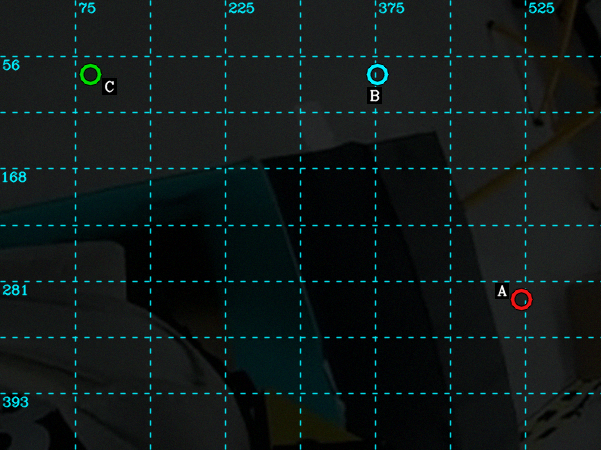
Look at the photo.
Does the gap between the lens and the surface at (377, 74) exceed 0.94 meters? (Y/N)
Y
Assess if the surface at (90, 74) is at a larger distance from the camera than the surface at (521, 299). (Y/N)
N
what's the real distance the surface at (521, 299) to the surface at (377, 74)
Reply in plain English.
Roughly 0.942 meters in a straight line.
